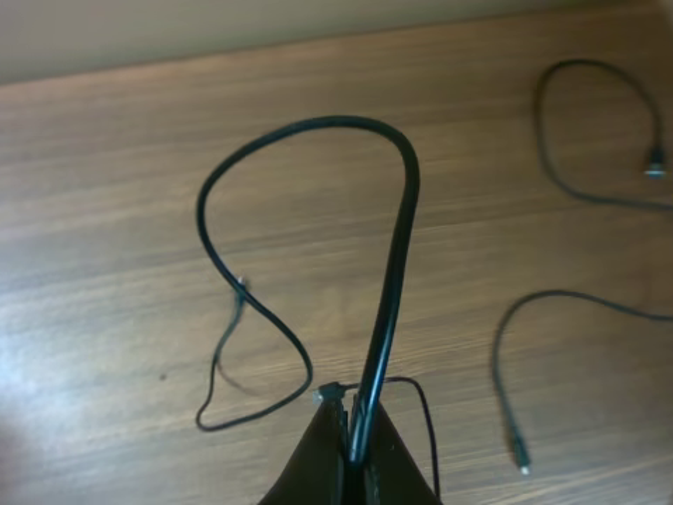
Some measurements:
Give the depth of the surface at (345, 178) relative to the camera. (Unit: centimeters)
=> 47.7 centimeters.
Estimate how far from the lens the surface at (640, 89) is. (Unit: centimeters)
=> 52.4 centimeters.
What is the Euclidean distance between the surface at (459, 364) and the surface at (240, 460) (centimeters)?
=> 21.6 centimeters.
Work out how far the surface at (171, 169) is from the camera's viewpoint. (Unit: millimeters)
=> 473 millimeters.
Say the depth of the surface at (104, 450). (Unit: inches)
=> 15.6 inches.
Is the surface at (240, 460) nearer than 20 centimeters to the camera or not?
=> Nope.
